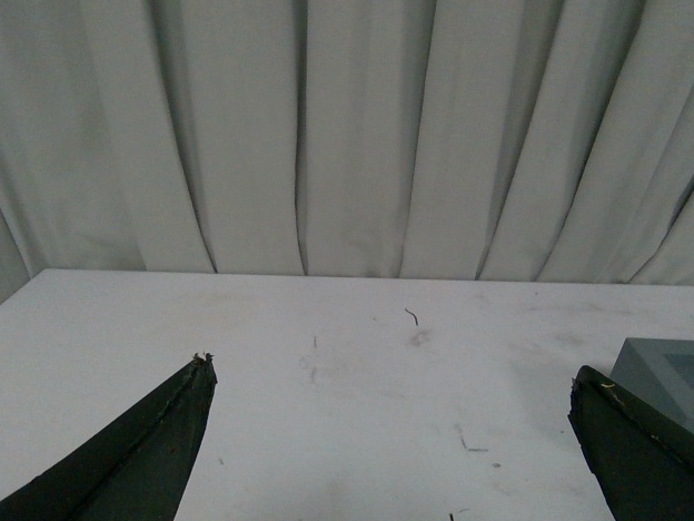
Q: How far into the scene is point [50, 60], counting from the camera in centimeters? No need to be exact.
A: 46 centimeters
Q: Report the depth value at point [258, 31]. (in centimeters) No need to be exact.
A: 43 centimeters
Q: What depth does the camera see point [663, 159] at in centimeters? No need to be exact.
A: 51 centimeters
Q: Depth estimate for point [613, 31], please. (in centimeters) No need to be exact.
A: 44 centimeters
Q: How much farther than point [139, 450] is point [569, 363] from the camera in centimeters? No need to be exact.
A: 35 centimeters
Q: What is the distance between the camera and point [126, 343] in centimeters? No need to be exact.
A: 49 centimeters
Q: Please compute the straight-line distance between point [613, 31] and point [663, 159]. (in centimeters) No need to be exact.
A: 16 centimeters
